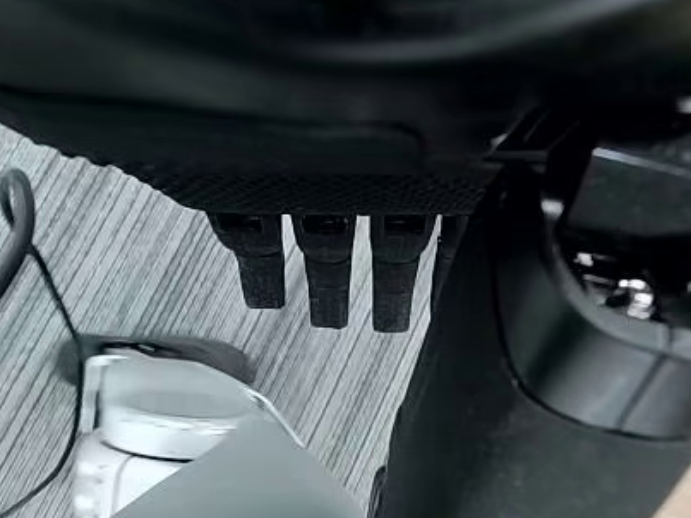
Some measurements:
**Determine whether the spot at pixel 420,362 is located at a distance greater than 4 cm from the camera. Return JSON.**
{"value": true}

